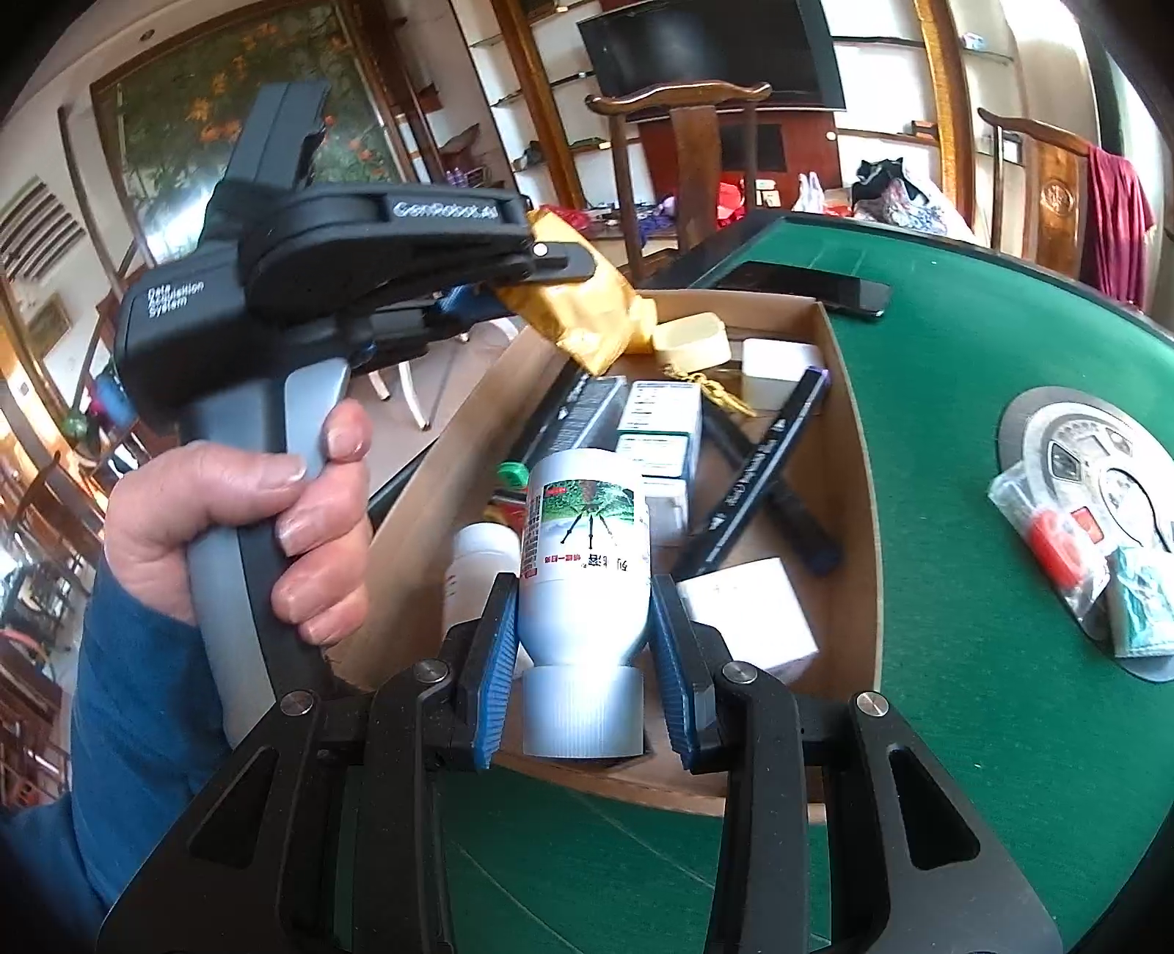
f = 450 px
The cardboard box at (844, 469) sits 18.1 cm from the camera.
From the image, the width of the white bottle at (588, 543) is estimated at 3.2 cm.
